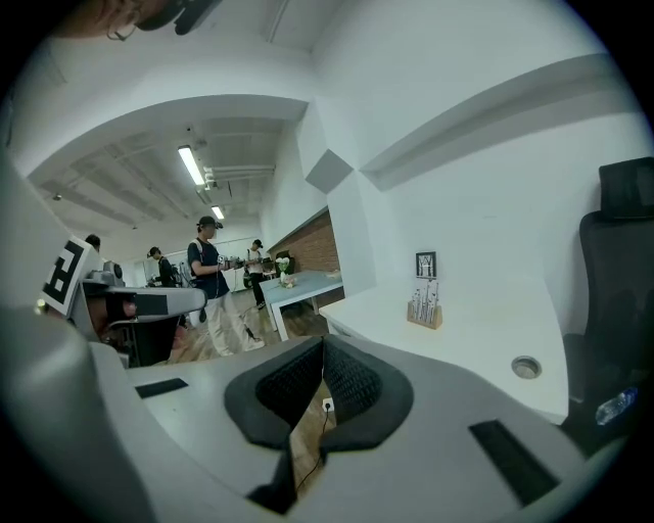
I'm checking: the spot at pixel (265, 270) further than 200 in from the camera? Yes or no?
no
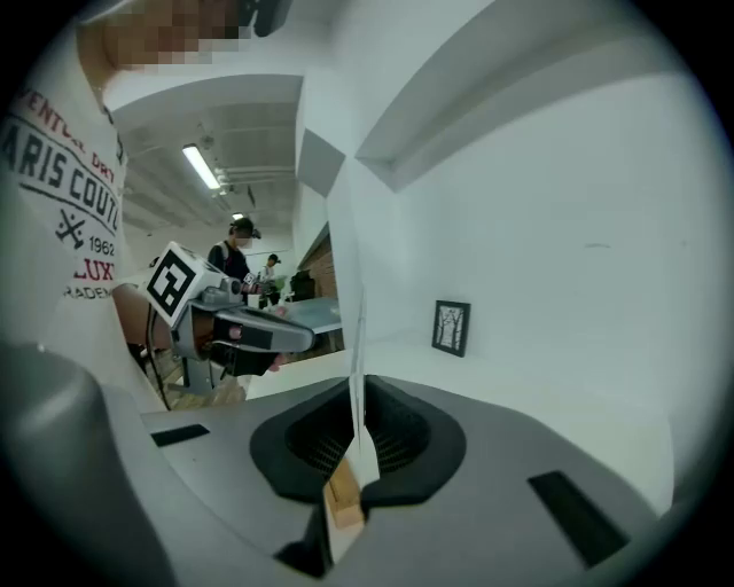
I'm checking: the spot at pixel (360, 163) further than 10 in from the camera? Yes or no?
yes
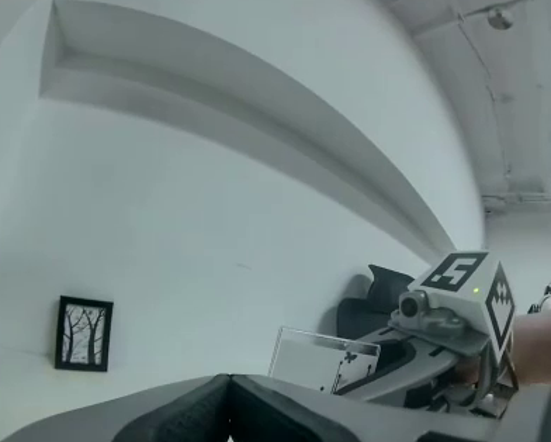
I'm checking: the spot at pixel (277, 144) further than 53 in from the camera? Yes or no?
no
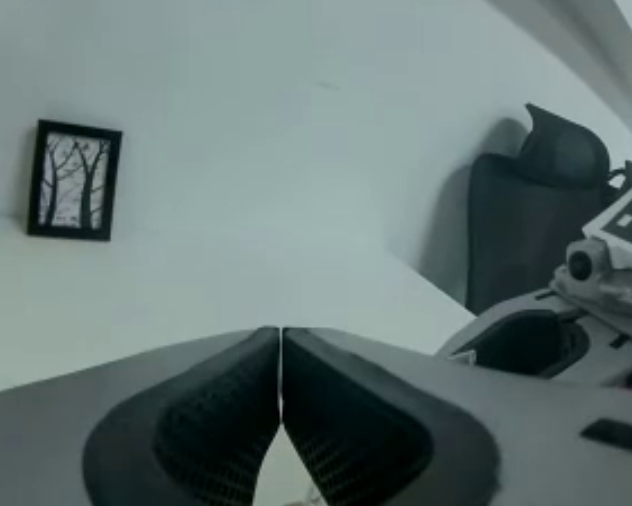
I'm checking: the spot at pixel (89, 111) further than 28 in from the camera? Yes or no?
no
